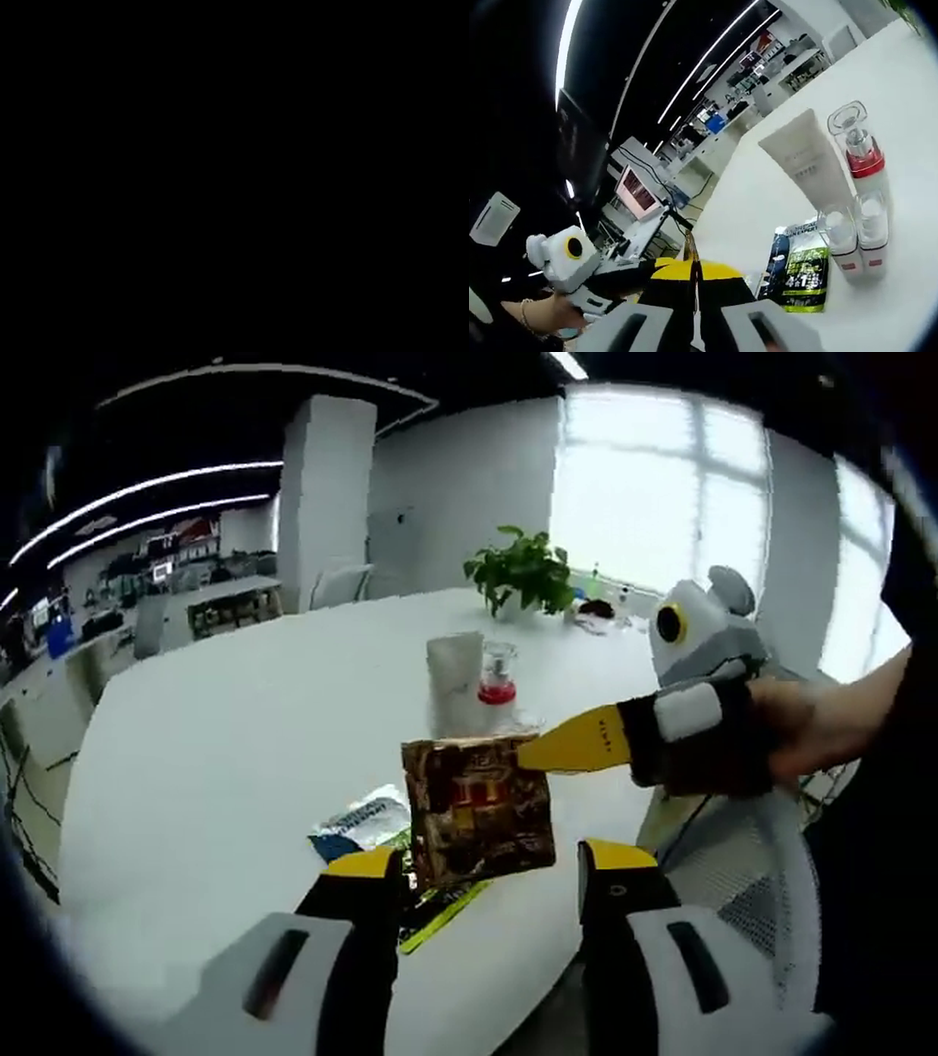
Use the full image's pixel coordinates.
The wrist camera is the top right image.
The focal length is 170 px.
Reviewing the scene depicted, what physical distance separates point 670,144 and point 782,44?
506.7 cm

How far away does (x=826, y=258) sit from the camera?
17.7cm

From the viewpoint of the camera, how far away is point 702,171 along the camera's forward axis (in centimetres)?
421.4

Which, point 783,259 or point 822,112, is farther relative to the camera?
point 822,112

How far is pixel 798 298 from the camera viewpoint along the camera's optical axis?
6.51 inches

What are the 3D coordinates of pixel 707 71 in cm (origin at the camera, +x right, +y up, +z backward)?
(15.3, 354.3, -516.1)

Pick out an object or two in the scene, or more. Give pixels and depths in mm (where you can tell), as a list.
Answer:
- sachet (691, 251)
- white tube (806, 162): 135 mm
- red-collared pump bottle (856, 154)

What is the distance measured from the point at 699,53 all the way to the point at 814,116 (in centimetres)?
498.7

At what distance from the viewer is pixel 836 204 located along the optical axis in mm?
137

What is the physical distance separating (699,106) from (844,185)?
5986 millimetres

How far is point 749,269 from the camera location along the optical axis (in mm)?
291

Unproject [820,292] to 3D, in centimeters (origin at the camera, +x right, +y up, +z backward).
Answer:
(15.1, -14.4, -14.7)

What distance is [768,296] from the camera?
20.7 centimetres

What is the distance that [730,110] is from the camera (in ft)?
9.040

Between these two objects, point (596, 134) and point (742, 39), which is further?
point (742, 39)

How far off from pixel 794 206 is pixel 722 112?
2.999m

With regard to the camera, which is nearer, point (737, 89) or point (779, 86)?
point (779, 86)

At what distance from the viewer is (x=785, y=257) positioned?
243 millimetres
